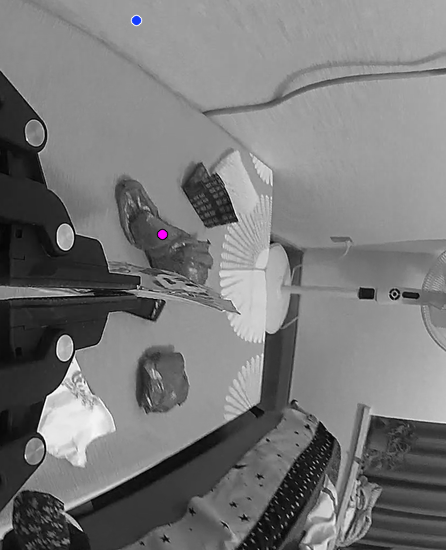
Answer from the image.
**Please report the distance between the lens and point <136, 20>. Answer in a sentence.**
It's 0.241 metres away.

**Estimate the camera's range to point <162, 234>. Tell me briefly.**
Maybe 0.335 metres.

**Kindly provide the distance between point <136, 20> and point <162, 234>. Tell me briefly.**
About 0.223 metres.

